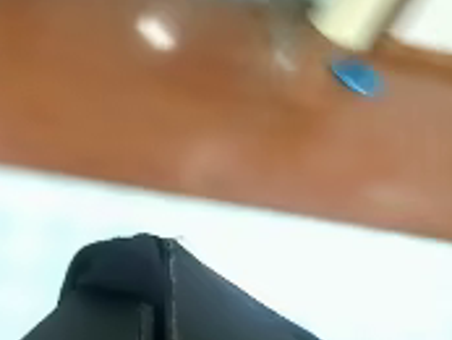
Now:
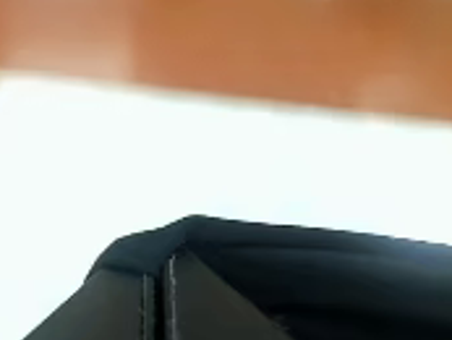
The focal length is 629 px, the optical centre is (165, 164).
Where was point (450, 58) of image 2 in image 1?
[248, 157]
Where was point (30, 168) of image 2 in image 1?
out of view
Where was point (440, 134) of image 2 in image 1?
[239, 227]
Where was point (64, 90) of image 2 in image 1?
out of view
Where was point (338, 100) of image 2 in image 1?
[150, 192]
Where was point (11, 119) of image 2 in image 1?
out of view
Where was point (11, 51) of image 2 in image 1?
out of view
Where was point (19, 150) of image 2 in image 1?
out of view
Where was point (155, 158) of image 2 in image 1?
out of view
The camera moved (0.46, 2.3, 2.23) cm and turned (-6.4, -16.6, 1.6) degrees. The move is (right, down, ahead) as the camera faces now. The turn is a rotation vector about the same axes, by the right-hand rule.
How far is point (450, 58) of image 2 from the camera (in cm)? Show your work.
In image 1: (248, 157)
Lens distortion: small
Without the rotation = (248, 157) rotated by (6.4, 16.6, -1.6) degrees = (447, 77)
Shift in y = 77 - 58 = 19 px
Pixels from centre = 77 - 164 = -87 px
Depth = (focal length * move down - pixels from centre * move ahead) / shift = (629 * 2.3 - (-87) * 2.23) / 19 = (1446.7 - (-194.01)) / 19 = 1640.71 / 19 = 86.4 cm
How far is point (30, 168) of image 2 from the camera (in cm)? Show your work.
In image 1: out of view, so can't triangulate
Estimated depth ~ 70.3 cm
